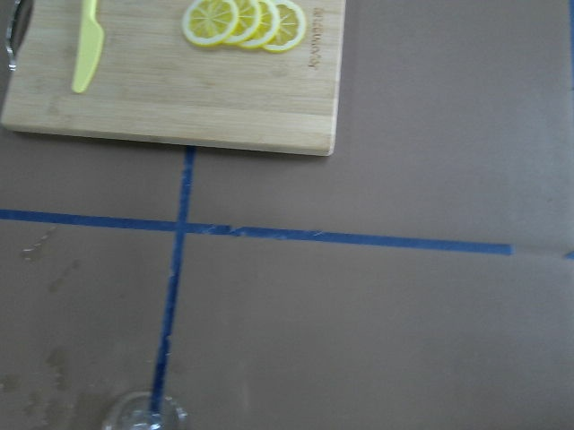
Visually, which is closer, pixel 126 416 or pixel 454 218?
pixel 126 416

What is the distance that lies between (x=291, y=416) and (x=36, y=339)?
24.7cm

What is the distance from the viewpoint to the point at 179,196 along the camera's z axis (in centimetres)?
41.1

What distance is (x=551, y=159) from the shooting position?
0.42 metres

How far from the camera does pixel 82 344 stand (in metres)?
0.38

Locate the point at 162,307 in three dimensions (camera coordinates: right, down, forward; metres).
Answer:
(-0.118, 0.089, 0.391)

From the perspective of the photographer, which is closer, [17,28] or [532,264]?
[532,264]

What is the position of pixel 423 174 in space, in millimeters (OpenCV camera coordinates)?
(136, -40, 416)

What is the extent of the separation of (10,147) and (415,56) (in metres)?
0.43

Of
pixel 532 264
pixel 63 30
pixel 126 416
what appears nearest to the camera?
pixel 126 416

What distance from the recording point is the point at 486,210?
1.343 ft

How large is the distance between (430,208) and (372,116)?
110 millimetres

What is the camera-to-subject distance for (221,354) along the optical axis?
15.08 inches

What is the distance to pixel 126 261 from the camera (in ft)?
1.31

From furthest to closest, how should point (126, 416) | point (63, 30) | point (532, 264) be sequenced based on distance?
point (63, 30)
point (532, 264)
point (126, 416)

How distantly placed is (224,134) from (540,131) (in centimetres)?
32.2

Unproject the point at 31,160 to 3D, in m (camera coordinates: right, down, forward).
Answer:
(-0.259, -0.053, 0.418)

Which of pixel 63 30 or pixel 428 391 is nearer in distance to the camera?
pixel 428 391

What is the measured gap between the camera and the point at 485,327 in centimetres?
38.9

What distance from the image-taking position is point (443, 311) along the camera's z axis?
391 mm

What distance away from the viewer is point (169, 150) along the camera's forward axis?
420 millimetres

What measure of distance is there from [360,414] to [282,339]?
96 mm

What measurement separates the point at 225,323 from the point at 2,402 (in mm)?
213
